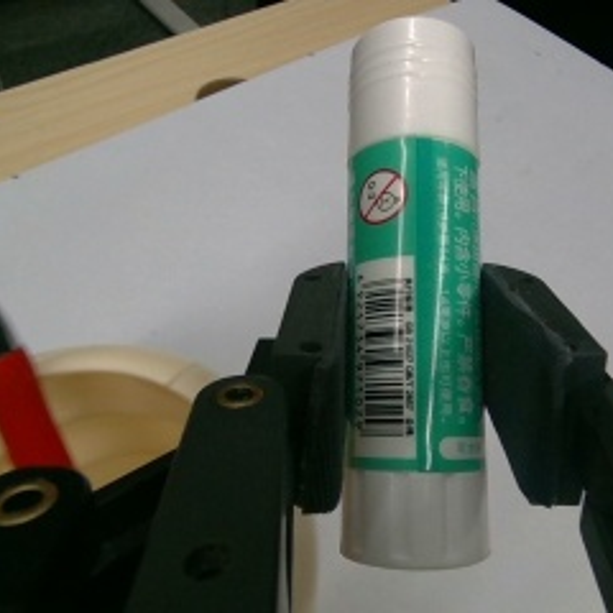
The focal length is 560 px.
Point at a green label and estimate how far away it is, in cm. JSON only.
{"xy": [415, 228], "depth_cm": 8.4}
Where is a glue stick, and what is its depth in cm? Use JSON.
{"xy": [415, 514], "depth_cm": 8.0}
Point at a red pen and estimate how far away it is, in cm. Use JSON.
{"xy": [1, 366], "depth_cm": 11.0}
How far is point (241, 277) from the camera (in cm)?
26.6
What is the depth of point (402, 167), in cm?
8.5
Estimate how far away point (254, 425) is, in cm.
6.3
